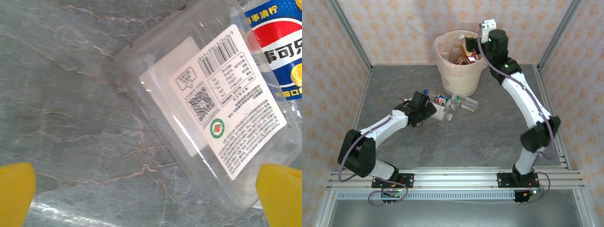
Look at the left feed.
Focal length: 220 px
Tell me which way, left or right, the TCP should go for the blue-labelled bottle at <287, 62>.
Answer: Right, as far as I can tell.
Tool tip moves 60 millimeters along its heading. Still short of the blue-labelled bottle at <287, 62> afterwards?
Answer: Yes.
